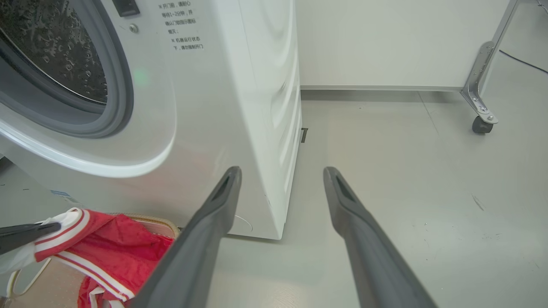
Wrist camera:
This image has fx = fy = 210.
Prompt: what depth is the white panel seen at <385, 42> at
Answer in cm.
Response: around 70.1 centimeters

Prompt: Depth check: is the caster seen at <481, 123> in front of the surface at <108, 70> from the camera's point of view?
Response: nope

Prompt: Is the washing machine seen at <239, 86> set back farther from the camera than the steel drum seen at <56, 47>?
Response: nope

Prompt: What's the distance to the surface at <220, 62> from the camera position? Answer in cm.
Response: around 20.3 centimeters

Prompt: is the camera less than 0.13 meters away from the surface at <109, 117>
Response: nope

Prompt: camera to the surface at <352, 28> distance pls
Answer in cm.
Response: around 69.3 centimeters

